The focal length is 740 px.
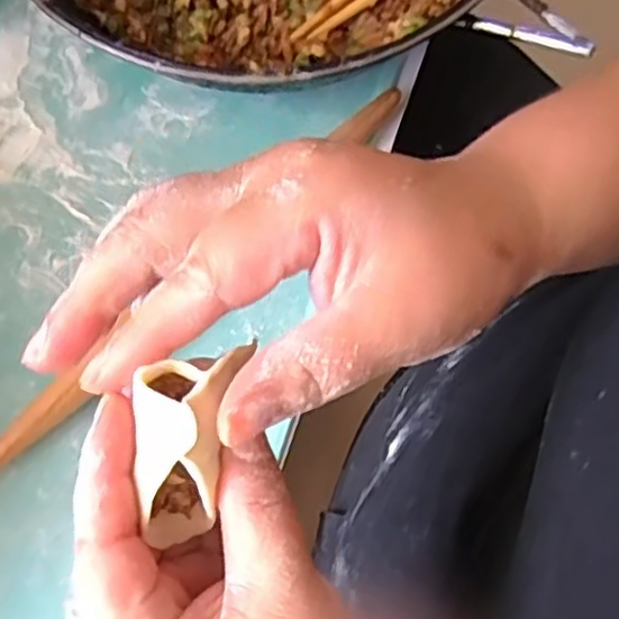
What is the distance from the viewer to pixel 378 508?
34.4cm

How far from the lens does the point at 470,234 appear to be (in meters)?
0.198

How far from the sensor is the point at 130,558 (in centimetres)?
17.6

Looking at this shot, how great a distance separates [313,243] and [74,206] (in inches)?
12.07

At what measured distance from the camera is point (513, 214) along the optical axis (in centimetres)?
20.9

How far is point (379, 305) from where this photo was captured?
19.1 cm

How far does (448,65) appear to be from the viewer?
1.775 ft

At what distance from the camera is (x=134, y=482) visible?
0.186 m

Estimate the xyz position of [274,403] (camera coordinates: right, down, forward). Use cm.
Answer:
(-0.9, 2.4, 18.3)

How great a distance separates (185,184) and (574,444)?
13.1 cm

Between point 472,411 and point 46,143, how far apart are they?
31.1 centimetres

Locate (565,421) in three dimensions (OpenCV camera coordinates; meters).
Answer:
(0.076, 0.034, 0.220)

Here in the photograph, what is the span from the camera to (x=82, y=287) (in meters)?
0.195

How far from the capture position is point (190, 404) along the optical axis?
0.185 metres

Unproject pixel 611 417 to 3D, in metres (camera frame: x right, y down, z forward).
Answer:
(0.083, 0.031, 0.206)

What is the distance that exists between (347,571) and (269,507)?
0.176 metres
